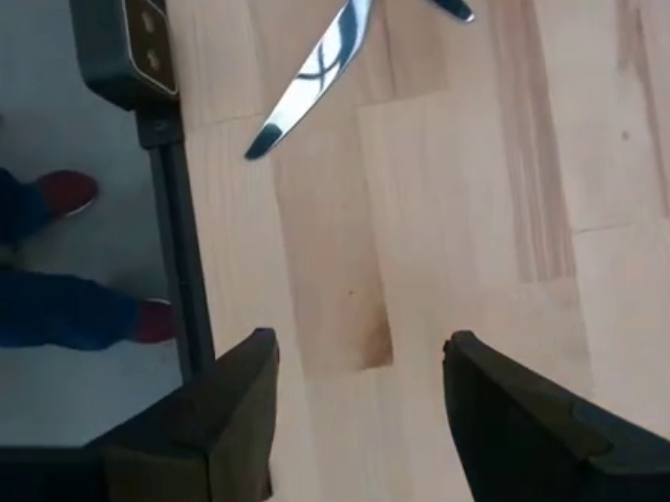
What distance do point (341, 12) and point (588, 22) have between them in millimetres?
120

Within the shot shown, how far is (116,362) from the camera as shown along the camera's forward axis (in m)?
1.09

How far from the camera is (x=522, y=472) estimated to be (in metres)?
0.07

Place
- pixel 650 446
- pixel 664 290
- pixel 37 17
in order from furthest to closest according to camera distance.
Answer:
pixel 37 17
pixel 664 290
pixel 650 446

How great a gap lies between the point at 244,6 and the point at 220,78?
0.04 m

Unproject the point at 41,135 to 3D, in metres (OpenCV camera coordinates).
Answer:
(-0.687, -0.272, 1.123)

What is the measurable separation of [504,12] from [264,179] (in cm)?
14.4

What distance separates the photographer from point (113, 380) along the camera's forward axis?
108.9cm

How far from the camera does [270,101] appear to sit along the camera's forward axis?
255mm

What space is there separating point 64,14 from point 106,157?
358mm

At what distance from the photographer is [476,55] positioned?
247mm

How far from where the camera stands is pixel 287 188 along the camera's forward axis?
25.4 centimetres

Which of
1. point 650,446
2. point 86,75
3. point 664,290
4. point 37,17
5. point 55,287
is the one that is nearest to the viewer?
point 650,446

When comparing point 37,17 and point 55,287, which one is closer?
point 55,287

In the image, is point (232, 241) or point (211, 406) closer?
point (211, 406)

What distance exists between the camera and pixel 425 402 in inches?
9.69

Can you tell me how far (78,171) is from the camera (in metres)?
1.11

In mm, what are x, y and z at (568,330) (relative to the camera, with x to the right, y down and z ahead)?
(113, 39, 241)

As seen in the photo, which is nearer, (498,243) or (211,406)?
(211,406)

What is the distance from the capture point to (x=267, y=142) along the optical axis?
0.26 metres

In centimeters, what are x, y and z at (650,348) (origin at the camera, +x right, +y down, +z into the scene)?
(15.0, 4.7, 23.8)

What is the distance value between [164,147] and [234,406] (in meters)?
0.22

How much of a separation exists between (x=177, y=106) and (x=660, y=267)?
252 millimetres
